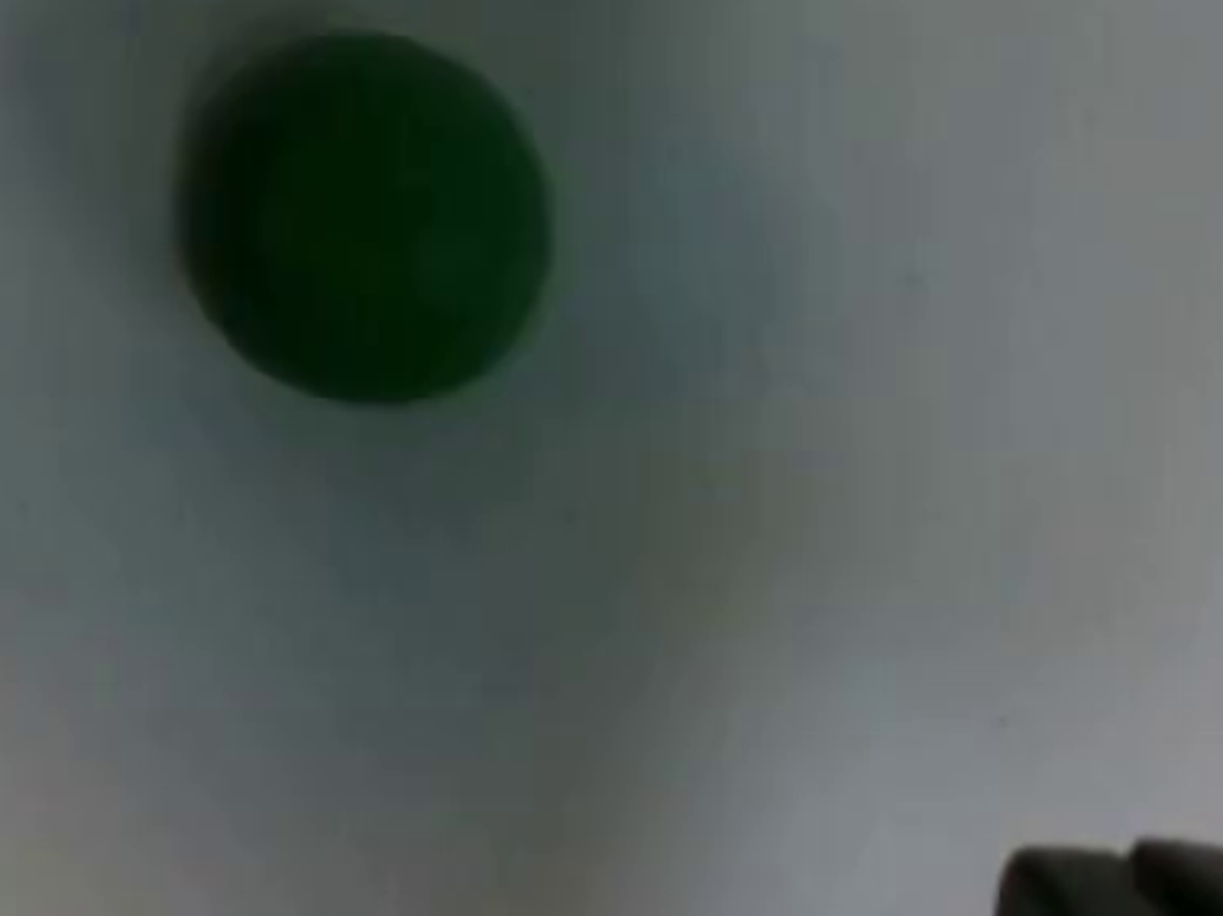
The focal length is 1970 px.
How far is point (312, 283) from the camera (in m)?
0.230
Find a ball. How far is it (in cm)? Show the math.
Pixel: (370, 212)
Opposite edges: (176, 216), (551, 216)
Apparent size = 551 - 176 = 375 px
Actual size: about 4.6 cm
Depth = focal length * actual size / apparent size = 1970 * 4.6 / 375 = 24.2 cm
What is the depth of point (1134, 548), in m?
0.253
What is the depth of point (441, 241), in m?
0.229
